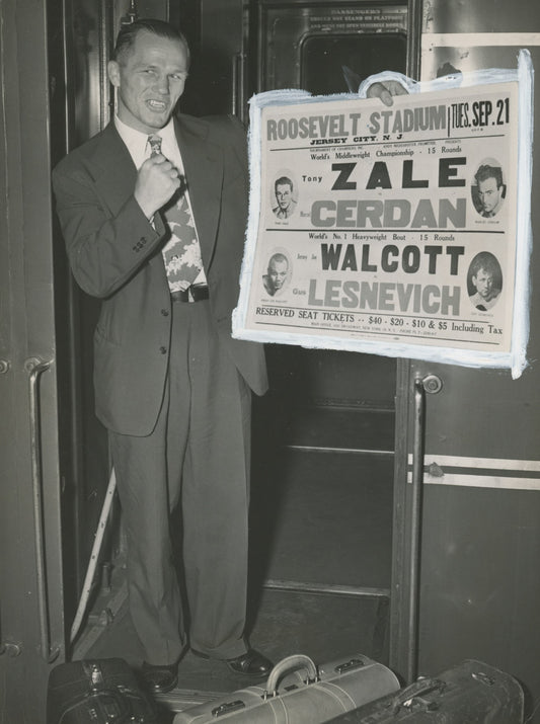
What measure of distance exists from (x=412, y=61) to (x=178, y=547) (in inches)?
112

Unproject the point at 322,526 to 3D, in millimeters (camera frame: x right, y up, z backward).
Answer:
(297, -926, -4406)

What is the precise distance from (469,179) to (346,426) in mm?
4238

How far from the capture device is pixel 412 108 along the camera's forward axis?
203cm

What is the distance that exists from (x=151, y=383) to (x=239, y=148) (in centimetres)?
85

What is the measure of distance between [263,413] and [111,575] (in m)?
2.92

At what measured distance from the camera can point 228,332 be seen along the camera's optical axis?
102 inches

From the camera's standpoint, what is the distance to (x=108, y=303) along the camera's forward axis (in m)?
2.56

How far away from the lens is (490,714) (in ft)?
6.75

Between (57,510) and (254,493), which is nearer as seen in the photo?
(57,510)

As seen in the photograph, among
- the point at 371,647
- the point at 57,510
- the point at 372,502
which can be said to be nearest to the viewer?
the point at 57,510

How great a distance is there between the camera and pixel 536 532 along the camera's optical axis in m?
2.26

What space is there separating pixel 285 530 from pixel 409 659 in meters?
2.05

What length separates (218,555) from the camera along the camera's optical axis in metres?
2.75

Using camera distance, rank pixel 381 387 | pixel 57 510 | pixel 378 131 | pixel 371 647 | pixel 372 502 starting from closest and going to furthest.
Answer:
pixel 378 131 < pixel 57 510 < pixel 371 647 < pixel 372 502 < pixel 381 387

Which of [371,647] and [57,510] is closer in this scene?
[57,510]

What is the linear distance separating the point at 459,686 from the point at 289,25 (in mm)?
4922

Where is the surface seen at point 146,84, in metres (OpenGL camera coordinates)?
(-0.37, 0.84, -2.36)

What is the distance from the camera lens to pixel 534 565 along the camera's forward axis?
2275 mm

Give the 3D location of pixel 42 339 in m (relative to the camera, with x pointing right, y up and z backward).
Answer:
(-0.71, 0.07, -2.42)

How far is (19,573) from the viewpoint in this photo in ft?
8.21

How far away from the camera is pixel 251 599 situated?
350cm

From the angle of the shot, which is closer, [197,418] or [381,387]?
[197,418]
